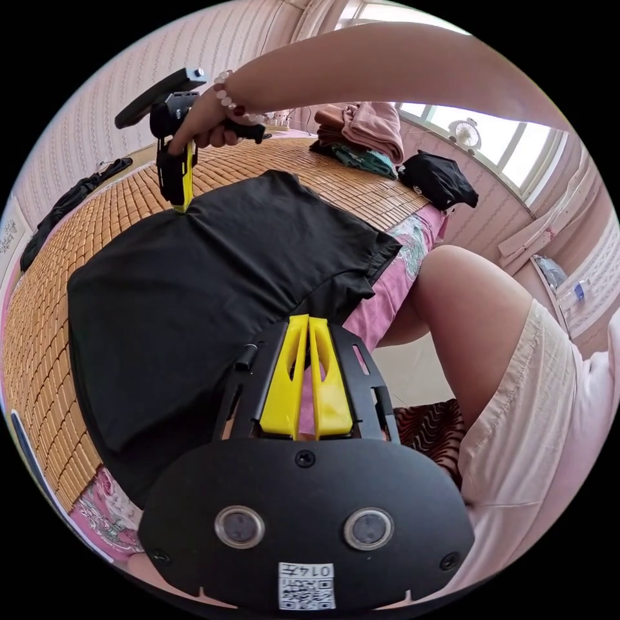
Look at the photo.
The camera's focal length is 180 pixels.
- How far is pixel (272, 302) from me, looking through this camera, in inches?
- 7.6 in
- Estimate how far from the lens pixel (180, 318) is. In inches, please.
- 6.2 in
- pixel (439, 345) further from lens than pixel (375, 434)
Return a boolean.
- True
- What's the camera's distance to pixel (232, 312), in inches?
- 7.0 in
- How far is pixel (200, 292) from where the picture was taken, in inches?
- 7.0 in
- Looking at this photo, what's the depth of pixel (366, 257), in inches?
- 10.4 in
